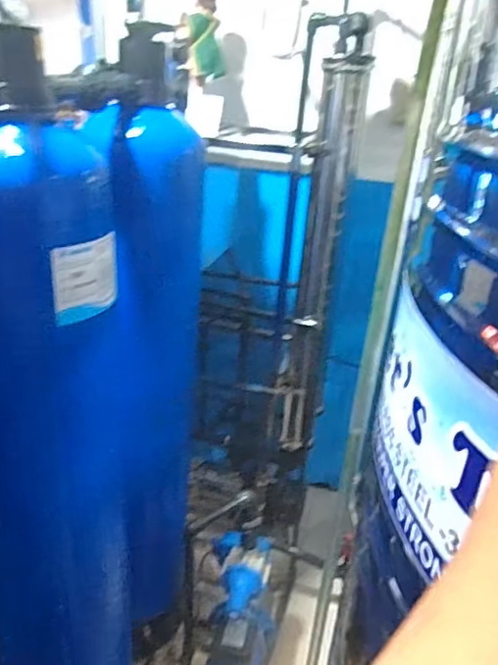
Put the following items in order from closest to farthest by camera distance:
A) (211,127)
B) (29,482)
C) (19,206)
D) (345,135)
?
(19,206), (29,482), (345,135), (211,127)

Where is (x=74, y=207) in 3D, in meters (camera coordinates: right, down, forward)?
(-0.235, -0.169, 0.757)

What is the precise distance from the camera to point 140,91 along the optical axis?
104.5cm

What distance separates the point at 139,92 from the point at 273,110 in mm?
1078

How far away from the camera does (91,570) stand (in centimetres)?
107.0

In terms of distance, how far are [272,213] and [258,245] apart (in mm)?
123

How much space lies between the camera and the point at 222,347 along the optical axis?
212.0 cm

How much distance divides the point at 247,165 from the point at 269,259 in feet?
1.125

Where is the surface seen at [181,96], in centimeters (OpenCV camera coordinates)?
(-15.1, -53.1, 126.9)

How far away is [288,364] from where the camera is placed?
5.789 feet

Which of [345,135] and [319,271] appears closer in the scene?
[345,135]

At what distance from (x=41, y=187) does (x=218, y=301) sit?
3.961ft

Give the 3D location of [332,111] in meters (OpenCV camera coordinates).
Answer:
(0.206, -0.544, 1.400)

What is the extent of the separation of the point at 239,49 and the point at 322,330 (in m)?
0.975

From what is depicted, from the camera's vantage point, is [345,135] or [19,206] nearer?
[19,206]

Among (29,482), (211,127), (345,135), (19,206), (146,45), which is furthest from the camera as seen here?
(211,127)

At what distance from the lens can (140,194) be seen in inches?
41.71

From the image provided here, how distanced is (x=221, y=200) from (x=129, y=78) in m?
0.849

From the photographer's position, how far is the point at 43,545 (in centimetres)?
100.3

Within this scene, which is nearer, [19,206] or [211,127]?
[19,206]

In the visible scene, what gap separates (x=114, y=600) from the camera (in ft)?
3.655

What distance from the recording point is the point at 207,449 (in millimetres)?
2221

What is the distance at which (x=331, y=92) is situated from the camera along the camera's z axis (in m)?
1.402
